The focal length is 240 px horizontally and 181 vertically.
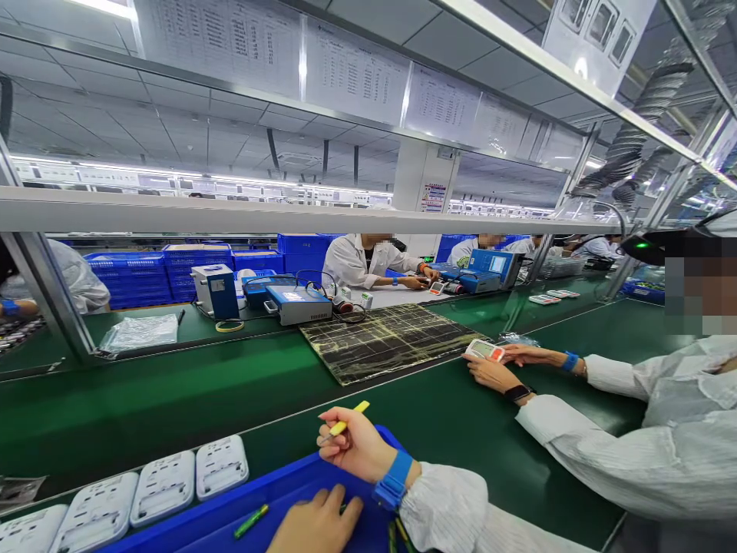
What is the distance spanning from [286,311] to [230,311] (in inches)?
10.25

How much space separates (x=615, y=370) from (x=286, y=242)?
278.1 cm

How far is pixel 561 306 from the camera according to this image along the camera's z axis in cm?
148.3

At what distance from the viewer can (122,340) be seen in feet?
2.018

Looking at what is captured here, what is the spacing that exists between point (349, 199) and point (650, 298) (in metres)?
3.996

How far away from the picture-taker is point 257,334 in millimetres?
782

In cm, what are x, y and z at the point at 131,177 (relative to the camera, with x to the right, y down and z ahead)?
(-335.7, -186.0, 306.6)

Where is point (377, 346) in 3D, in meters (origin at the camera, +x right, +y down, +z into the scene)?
(0.023, 0.271, 0.714)

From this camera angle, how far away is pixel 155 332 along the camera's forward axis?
2.232 ft

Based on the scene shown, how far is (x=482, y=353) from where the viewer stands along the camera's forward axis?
2.292 feet

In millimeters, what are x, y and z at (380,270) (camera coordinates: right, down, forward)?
(65, -48, 1454)

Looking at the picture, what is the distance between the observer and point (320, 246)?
306.4cm

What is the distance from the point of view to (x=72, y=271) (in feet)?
2.472

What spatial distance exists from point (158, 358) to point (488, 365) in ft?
3.084

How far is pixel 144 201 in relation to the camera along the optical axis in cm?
24.8

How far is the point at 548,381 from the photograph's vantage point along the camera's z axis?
707 mm

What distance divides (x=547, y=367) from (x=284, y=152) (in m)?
6.045
